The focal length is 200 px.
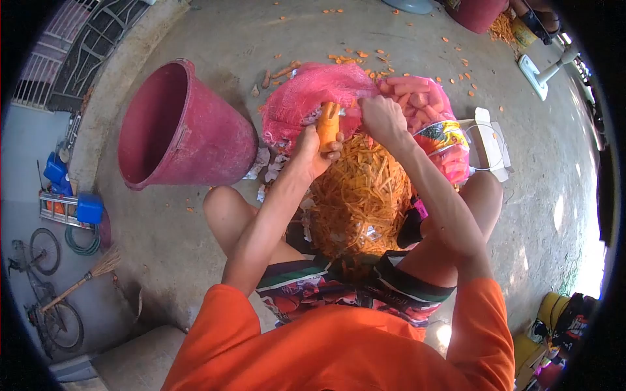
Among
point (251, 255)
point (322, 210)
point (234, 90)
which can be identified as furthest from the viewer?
point (234, 90)

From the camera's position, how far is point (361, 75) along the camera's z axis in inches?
28.44

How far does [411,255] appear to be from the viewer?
42.7 cm

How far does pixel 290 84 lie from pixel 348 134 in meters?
0.320

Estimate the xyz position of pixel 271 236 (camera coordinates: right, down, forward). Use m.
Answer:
(-0.059, 0.069, 0.343)

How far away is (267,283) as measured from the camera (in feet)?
1.309

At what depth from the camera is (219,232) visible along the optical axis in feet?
1.241

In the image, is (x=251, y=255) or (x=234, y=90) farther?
(x=234, y=90)

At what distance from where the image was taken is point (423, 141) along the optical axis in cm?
59.8

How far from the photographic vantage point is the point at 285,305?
40.0 cm

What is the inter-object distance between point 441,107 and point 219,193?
0.763m

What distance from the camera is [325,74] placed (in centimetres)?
70.3

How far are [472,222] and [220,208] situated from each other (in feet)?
1.522

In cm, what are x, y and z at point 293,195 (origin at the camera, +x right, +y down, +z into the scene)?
(-2.2, -0.2, 34.9)

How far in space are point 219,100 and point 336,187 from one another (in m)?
0.512

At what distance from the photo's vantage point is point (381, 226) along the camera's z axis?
25.58 inches

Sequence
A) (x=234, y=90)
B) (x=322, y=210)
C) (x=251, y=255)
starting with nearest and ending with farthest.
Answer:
(x=251, y=255)
(x=322, y=210)
(x=234, y=90)

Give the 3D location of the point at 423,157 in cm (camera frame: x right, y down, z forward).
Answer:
(21.0, -6.9, 31.1)

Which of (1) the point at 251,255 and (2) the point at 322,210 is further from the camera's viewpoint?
(2) the point at 322,210

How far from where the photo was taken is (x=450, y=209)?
27.1cm

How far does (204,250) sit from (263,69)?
104.8cm

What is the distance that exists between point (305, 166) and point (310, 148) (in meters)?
0.032
